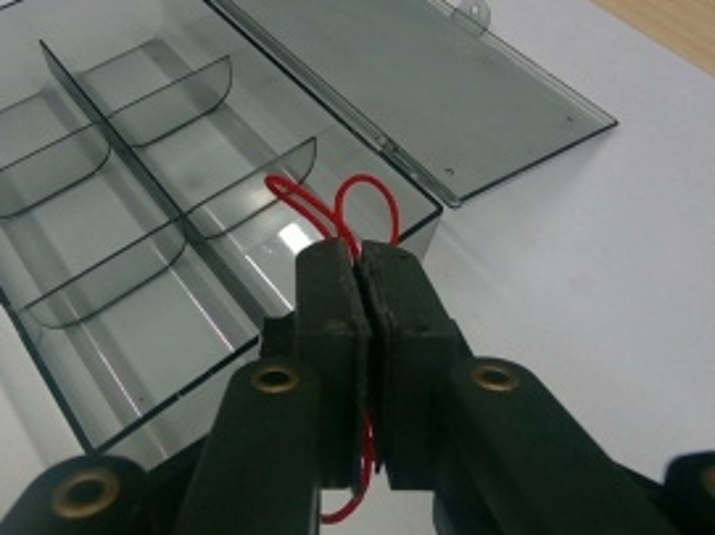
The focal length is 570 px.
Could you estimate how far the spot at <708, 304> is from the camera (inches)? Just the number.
8.7
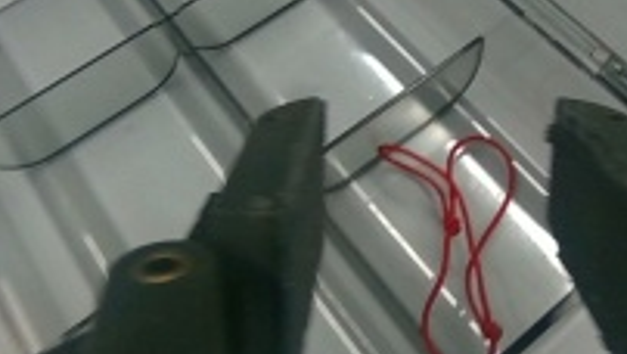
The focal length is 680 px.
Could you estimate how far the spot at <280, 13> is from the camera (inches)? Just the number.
8.0
